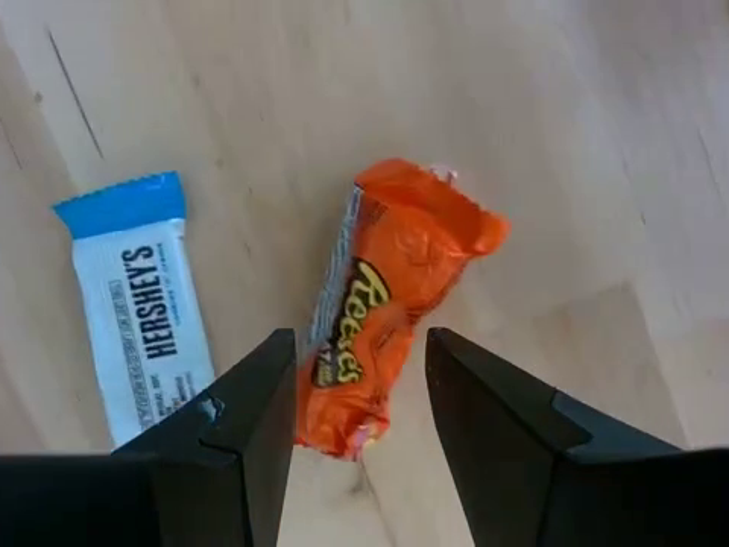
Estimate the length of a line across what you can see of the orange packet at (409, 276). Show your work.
True size ≈ 7.5 cm
Opposite edges: (351, 458), (441, 177)
Apparent size = √((441 − 351)² + (458 − 177)²) = 295 px
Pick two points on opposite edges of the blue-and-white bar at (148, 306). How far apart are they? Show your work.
True size ≈ 3.1 cm
Opposite edges: (87, 322), (196, 295)
Apparent size = √((196 − 87)² + (322 − 295)²) = 112 px
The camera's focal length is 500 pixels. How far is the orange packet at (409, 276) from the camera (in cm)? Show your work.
Depth = focal length × true size / apparent size = 500 × 7.5 / 295 = 12.7 cm
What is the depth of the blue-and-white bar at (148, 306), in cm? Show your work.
Depth = focal length × true size / apparent size = 500 × 3.1 / 112 = 13.8 cm
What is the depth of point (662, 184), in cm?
13.1
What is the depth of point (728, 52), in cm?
12.5
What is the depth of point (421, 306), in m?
0.119
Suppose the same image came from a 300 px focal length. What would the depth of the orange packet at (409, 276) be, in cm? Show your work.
Depth = focal length × true size / apparent size = 300 × 7.5 / 295 = 7.6 cm
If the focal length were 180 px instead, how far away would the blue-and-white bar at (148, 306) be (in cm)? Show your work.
Depth = focal length × true size / apparent size = 180 × 3.1 / 112 = 5.0 cm
